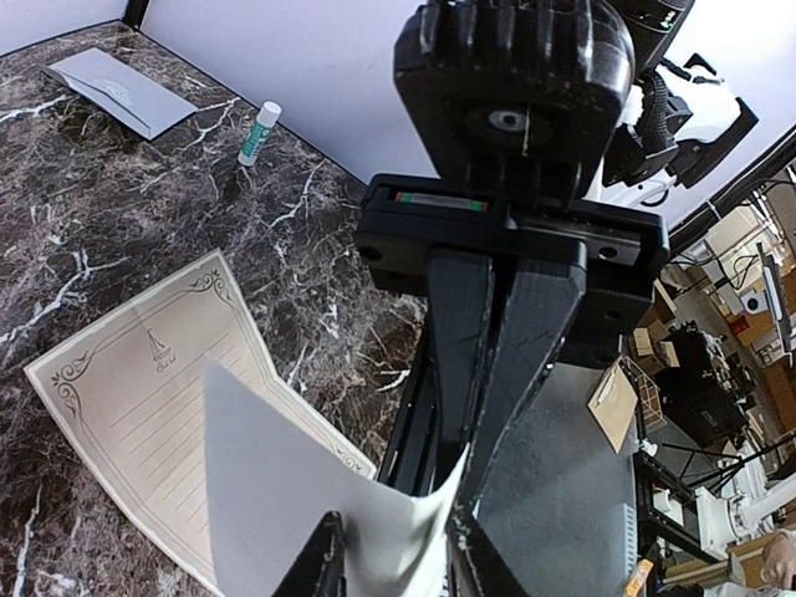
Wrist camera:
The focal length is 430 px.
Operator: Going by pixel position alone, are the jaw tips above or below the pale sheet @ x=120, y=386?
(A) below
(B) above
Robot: A
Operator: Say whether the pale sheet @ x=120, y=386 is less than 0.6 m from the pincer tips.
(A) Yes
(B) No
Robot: A
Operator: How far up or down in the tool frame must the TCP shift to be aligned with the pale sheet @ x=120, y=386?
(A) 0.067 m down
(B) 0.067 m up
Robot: A
